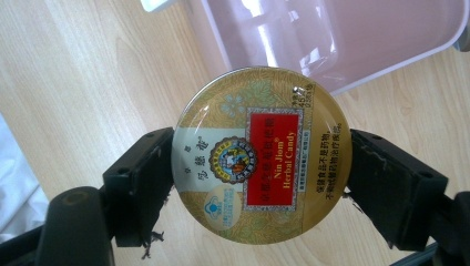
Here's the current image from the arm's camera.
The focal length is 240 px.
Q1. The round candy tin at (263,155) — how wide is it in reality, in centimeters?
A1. 6.2 centimeters

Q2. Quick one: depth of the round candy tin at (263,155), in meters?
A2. 0.082 meters

